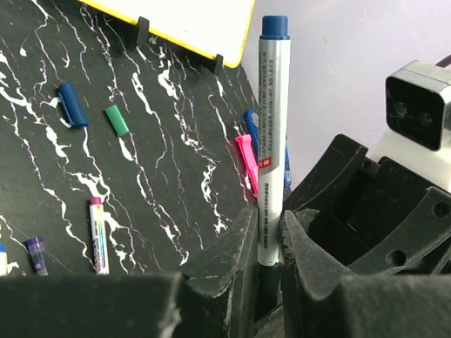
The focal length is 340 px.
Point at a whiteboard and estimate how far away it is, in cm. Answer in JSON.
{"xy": [196, 6], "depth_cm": 45.5}
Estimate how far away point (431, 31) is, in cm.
56.3
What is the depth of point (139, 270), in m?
0.33
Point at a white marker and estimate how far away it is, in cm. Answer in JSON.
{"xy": [273, 39], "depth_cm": 11.2}
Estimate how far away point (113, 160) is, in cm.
34.4
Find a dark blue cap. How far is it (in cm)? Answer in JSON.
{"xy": [72, 107], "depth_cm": 31.1}
